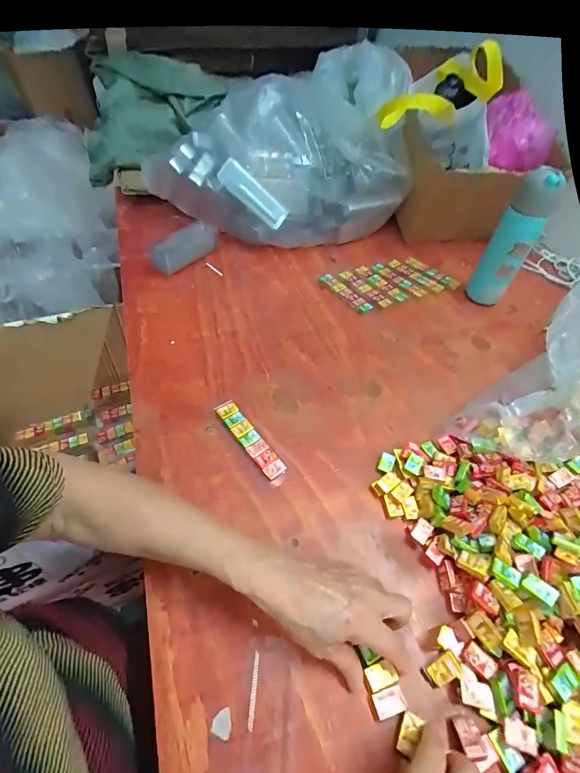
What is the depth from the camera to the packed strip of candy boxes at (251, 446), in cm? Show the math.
Opposite edges: (221, 404), (280, 477)
Real size parallel to the image plane: about 11.4 cm
Size in the image = sqrt((280 - 221)^2 + (477 - 404)^2) = 94 px
Focal length: about 370 px
Distance from the camera = focal length * real size / size in the image = 370 * 11.4 / 94 = 44.9 cm
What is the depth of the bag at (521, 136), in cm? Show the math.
Opposite edges: (521, 89), (522, 173)
Real size parallel to the image plane: about 17.1 cm
Size in the image = sqrt((522 - 521)^2 + (173 - 89)^2) = 84 px
Distance from the camera = focal length * real size / size in the image = 370 * 17.1 / 84 = 75.3 cm
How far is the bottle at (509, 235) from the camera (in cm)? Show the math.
Opposite edges: (552, 167), (480, 305)
Real size parallel to the image plane: about 25.6 cm
Size in the image = sqrt((552 - 480)^2 + (305 - 167)^2) = 156 px
Distance from the camera = focal length * real size / size in the image = 370 * 25.6 / 156 = 60.7 cm
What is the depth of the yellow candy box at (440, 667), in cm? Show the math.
Opposite edges: (427, 680), (458, 659)
Real size parallel to the image plane: about 3.1 cm
Size in the image = sqrt((458 - 427)^2 + (680 - 659)^2) = 37 px
Distance from the camera = focal length * real size / size in the image = 370 * 3.1 / 37 = 31.0 cm
